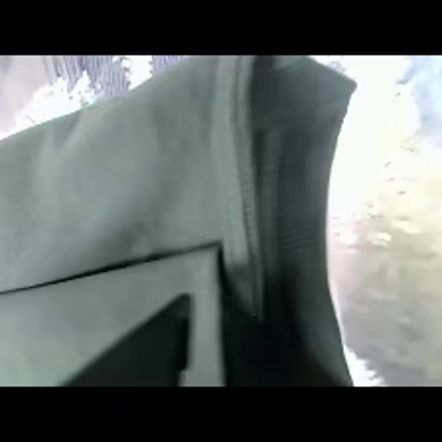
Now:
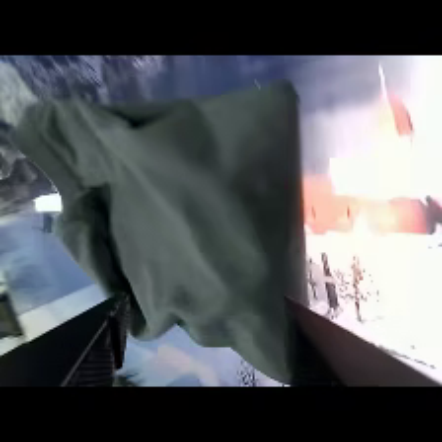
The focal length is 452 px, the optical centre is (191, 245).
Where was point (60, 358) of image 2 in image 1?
on the gripper
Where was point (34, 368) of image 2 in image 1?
on the gripper
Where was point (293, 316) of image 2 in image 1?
on the gripper
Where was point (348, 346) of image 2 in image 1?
on the gripper
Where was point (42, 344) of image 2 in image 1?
on the gripper
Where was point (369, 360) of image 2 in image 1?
on the gripper
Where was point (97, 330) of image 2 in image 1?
on the gripper
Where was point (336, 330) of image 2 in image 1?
on the gripper
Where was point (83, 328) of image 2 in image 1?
on the gripper
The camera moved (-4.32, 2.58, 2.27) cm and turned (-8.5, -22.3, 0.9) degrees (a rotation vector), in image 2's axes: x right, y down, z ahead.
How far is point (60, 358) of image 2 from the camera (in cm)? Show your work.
In image 1: it moves with the camera, so can't triangulate
Depth by eye ≈ 13.2 cm
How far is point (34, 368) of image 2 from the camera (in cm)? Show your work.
In image 1: it moves with the camera, so can't triangulate
Depth by eye ≈ 12.8 cm
